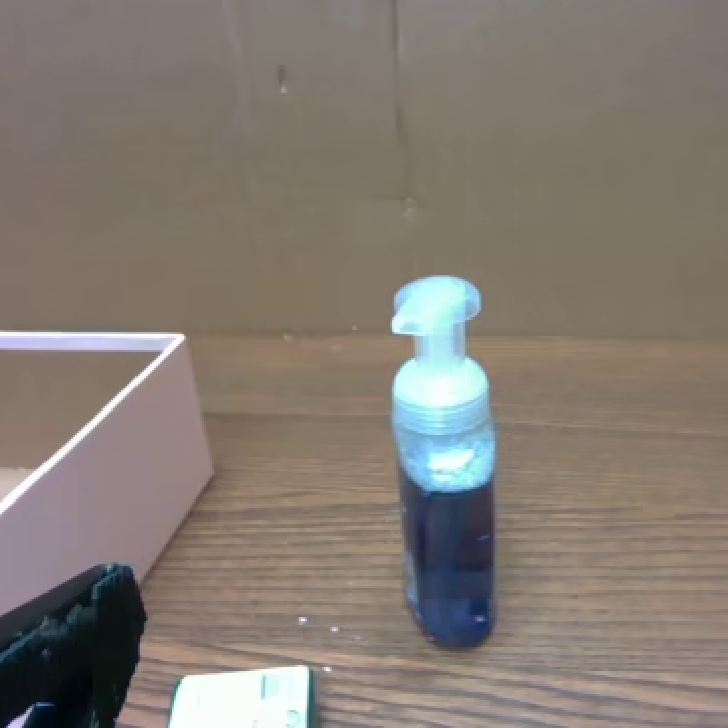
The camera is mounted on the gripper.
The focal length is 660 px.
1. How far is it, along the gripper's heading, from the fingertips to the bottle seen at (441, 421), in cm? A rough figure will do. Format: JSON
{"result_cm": 15}
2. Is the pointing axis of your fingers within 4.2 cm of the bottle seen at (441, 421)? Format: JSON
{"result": false}
